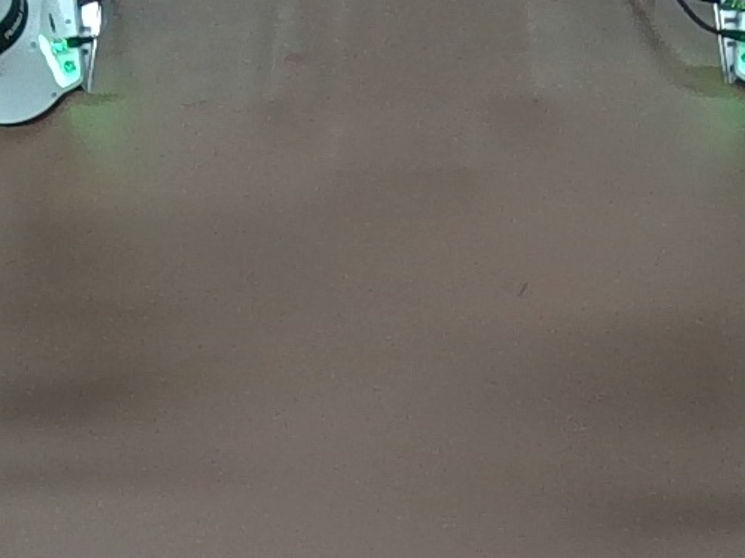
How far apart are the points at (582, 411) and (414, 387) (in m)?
0.20
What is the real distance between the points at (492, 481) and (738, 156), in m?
0.54
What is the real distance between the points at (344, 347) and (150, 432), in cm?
24.7
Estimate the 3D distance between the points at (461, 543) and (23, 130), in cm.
79.5
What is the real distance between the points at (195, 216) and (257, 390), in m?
0.26
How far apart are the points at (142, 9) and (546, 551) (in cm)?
92.6
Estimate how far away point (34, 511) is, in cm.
111.0
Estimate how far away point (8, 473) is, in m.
1.13
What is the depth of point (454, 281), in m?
1.20
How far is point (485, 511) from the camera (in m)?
1.10
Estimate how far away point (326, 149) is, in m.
1.26
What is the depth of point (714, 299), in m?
1.19
